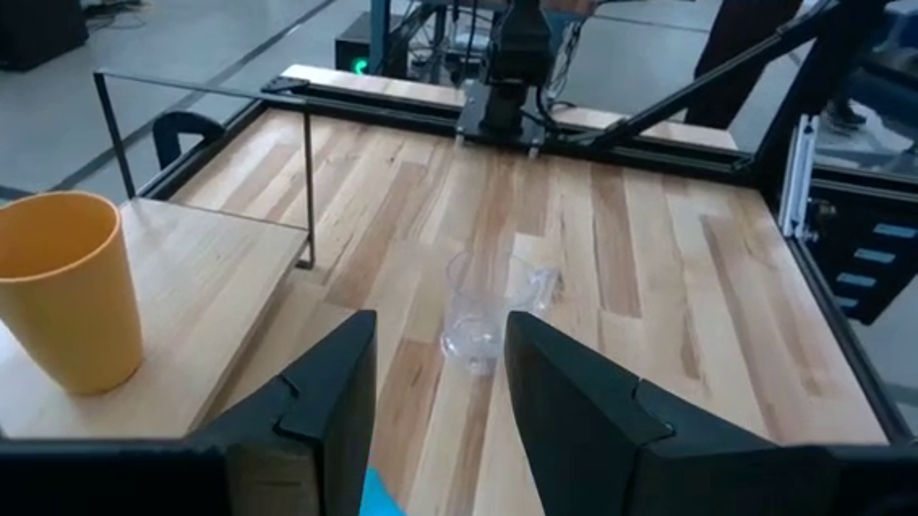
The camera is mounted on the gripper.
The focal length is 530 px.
fingertips to the orange cup @ 55,288, forward component along the approach axis only (centimetres)?
=> 16.5 cm
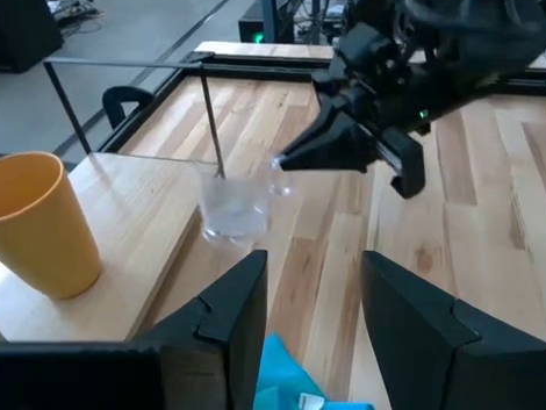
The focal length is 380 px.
fingertips to the orange-tan cup @ 35,230, forward component along the approach axis only (centimetres)?
=> 16.4 cm
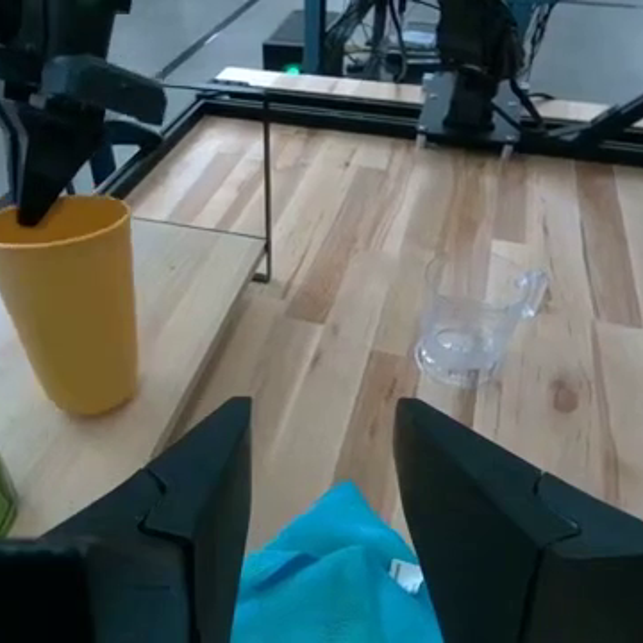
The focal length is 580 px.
fingertips to the shelf board @ 190,252, forward component along the approach axis only (centimetres)?
=> 41.5 cm
